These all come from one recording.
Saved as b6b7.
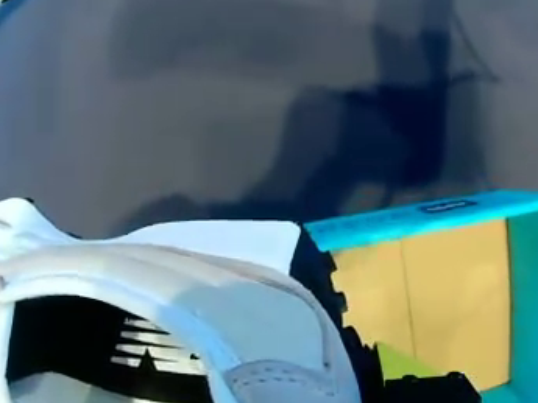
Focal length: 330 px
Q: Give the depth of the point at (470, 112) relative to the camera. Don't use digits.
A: thirty-four centimetres
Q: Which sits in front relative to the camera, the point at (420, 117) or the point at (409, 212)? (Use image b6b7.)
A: the point at (409, 212)
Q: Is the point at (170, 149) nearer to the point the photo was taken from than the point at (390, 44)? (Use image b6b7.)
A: no
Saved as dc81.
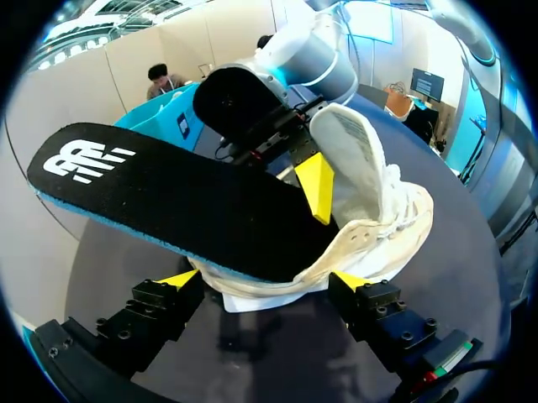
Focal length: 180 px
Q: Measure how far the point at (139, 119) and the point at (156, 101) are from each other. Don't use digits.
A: eleven centimetres
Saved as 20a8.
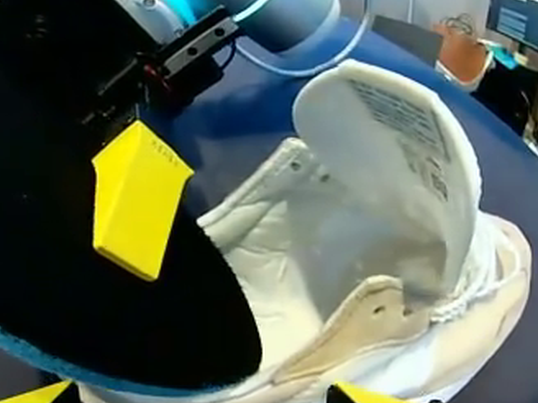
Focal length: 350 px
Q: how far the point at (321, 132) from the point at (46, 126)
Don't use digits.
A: nine centimetres
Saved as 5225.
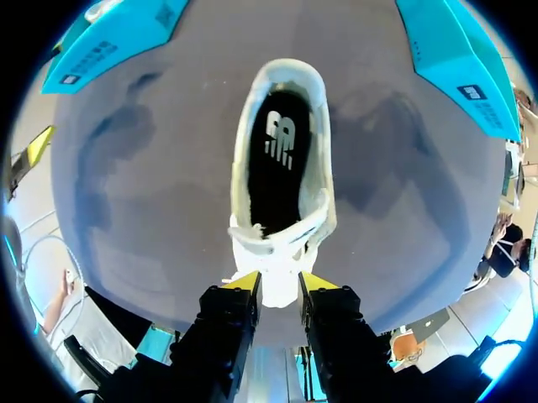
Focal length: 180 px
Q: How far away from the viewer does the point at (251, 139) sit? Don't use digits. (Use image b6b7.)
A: thirty-nine centimetres
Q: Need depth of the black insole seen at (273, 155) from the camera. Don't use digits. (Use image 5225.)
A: eighteen centimetres
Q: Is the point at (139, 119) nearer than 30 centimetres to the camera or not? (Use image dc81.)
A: no
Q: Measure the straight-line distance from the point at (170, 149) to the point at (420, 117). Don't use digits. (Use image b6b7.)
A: thirty-one centimetres
